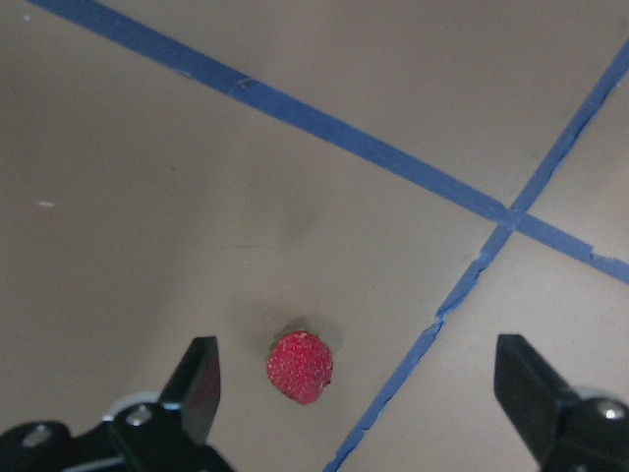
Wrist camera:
Q: Can you see whether the spot at 550,175 or the table near 147,176 is farther from the camera?
A: the spot at 550,175
Q: How far does the loose strawberry near 301,366 sit from the table near 147,176?
A: ~10.5 centimetres
Q: Where along the depth axis is the loose strawberry near 301,366, counting from the camera?
A: ~20.9 centimetres
Q: I'd like the distance from the camera to the spot at 180,87.
A: ~16.8 centimetres
Q: How do the spot at 500,108 and the spot at 583,215 compare, which is closer to the camera?
A: the spot at 500,108
Q: Find out if the spot at 48,383 is farther than 38 centimetres from the camera
A: no
Q: Between the spot at 550,175 and the spot at 158,252, what's the distance?
A: ~17.9 centimetres
Q: how far away is the spot at 604,77 from the camera in this shot
A: ~19.4 centimetres
